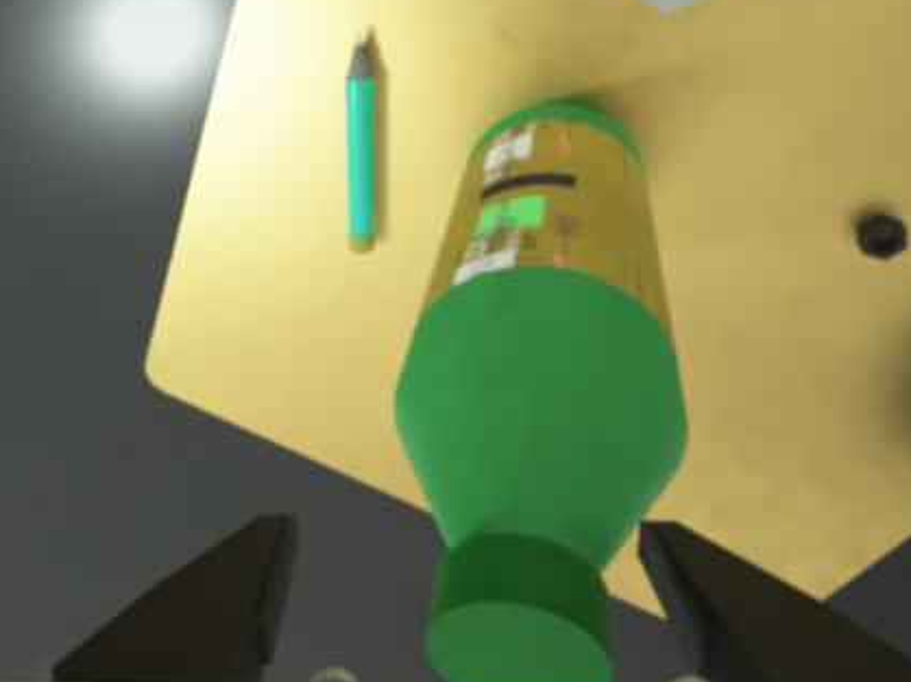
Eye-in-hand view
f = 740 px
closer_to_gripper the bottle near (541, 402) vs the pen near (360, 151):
the bottle
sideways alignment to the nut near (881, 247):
0.15m to the right
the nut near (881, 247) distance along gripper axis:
0.14m
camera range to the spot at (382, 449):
0.36m
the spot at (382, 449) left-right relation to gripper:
left
